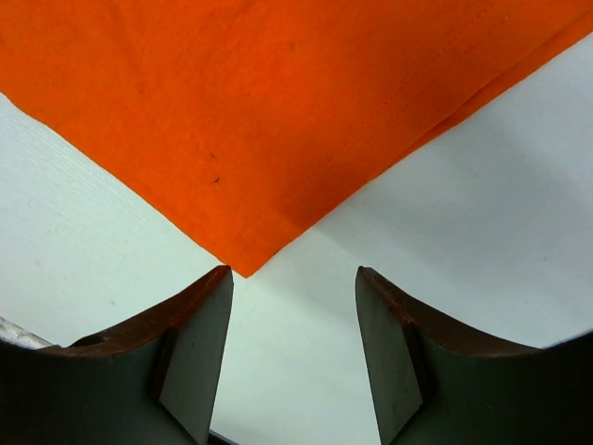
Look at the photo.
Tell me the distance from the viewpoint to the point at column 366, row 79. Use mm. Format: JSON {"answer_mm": 144}
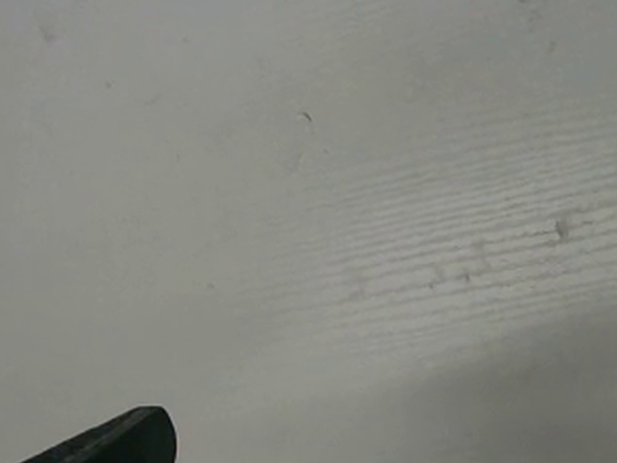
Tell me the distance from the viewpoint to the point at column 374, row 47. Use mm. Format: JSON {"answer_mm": 298}
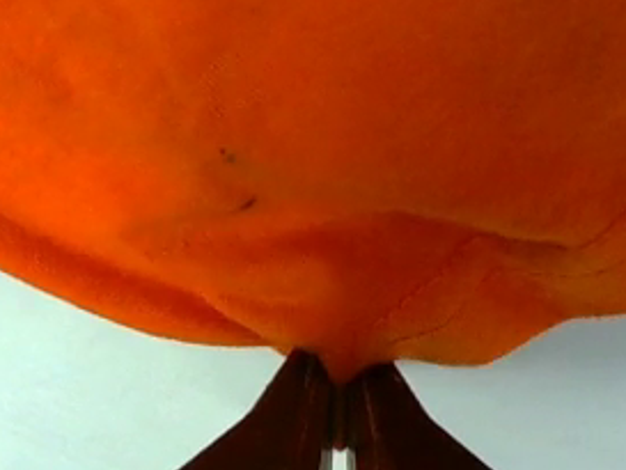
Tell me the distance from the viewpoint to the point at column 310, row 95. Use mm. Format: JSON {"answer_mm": 106}
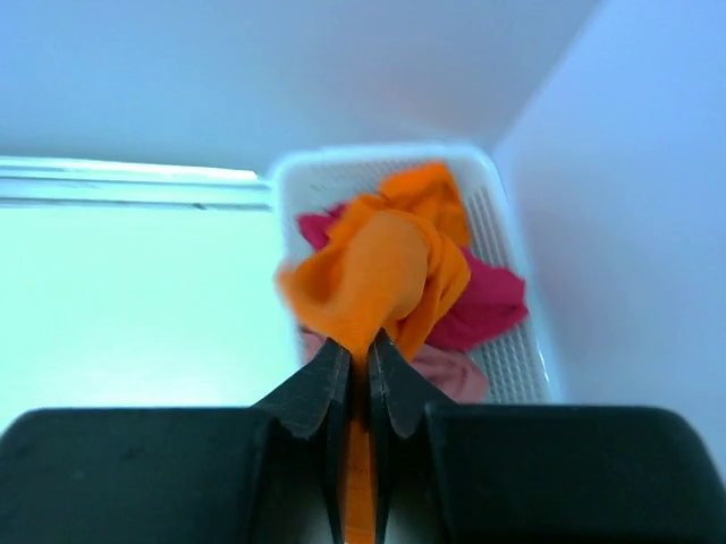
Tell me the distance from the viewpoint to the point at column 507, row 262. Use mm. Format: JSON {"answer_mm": 497}
